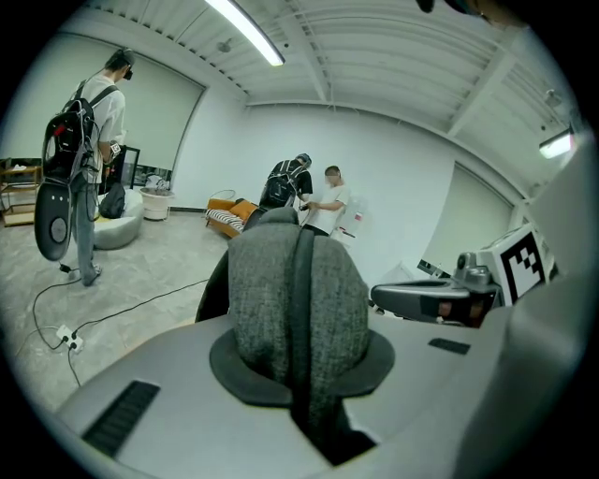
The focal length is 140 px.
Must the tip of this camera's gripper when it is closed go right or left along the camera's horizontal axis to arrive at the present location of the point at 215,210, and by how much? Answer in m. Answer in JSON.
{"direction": "left", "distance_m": 1.308}

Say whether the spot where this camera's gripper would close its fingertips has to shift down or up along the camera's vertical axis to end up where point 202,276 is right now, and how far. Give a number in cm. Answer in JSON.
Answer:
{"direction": "down", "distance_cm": 34.0}

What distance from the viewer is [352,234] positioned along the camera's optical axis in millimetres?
1576

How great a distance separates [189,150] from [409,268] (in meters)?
3.953

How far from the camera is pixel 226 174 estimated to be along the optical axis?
2679 mm

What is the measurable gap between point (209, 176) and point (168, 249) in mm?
1856

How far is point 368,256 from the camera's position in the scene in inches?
68.80

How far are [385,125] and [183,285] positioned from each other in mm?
2970

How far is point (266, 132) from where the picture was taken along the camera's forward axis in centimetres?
222.8

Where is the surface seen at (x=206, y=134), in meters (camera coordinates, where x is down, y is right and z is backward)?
(-1.914, -1.713, -2.037)

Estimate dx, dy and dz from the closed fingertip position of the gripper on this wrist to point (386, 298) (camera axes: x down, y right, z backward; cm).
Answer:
(1.7, 9.0, -2.4)

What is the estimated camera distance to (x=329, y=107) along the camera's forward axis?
68.34 inches

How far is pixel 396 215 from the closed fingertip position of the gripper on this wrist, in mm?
1937

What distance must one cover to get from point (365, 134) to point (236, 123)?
2.534 m

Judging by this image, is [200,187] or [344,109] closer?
[344,109]

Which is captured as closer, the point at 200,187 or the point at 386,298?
the point at 386,298

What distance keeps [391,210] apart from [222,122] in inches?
131.18

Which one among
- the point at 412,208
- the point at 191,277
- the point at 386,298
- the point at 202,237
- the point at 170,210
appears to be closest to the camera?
the point at 386,298

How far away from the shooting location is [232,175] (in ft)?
8.575

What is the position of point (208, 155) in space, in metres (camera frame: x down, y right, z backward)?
(-1.566, -1.741, -2.268)

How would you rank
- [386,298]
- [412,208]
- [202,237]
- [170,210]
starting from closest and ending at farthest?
1. [386,298]
2. [412,208]
3. [202,237]
4. [170,210]

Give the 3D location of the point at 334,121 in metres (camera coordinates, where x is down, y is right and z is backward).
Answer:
(-1.733, 0.557, -1.748)

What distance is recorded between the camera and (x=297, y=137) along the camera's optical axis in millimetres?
2007

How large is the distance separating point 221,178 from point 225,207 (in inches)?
37.04

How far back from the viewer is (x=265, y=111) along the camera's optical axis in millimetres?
2208

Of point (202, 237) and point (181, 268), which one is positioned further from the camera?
point (202, 237)

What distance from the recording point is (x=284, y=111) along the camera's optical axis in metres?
2.055
